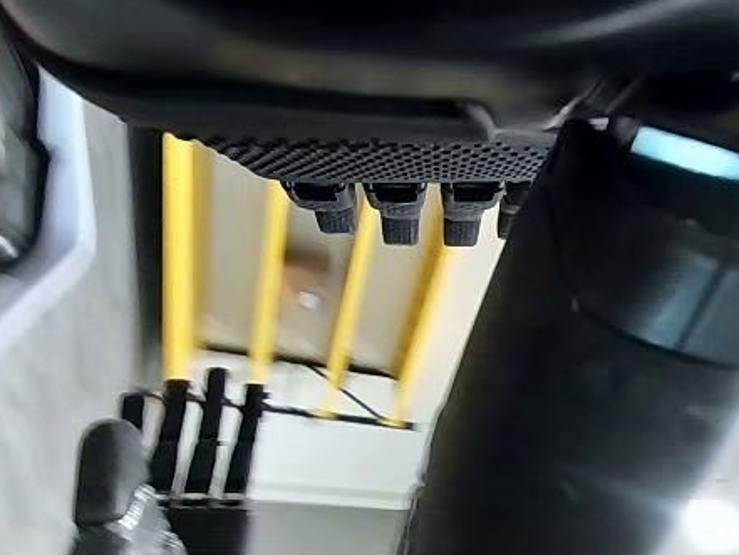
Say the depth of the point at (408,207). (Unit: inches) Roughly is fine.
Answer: It's roughly 5 inches from the lens.
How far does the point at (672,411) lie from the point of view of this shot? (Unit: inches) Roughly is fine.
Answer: It's roughly 2 inches from the lens.
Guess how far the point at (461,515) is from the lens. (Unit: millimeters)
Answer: About 79 millimeters.
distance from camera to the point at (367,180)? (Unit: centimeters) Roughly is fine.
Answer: About 10 centimeters from the camera.
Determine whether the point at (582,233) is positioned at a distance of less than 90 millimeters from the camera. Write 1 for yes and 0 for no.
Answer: 1
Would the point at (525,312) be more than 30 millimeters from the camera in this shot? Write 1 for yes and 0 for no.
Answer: 1
